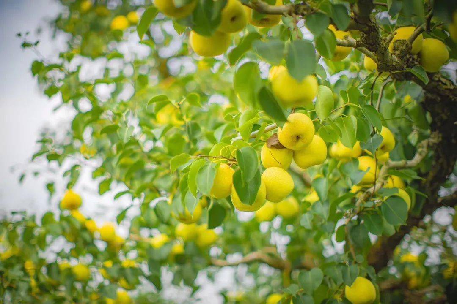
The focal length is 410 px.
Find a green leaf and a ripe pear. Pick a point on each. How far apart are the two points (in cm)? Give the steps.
Green leaf: at (247, 82), depth ≈ 57.1 cm
Ripe pear: at (293, 88), depth ≈ 58.9 cm
Difference across the image ≈ 6.5 cm
Depth difference = 58.9 - 57.1 = 1.8 cm
Distance = √(difference across the image² + depth difference²) = √(6.5² + 1.8²) = 6.7 cm
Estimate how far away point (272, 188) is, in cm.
69.3
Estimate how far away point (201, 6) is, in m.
0.569
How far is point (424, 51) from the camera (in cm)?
79.9
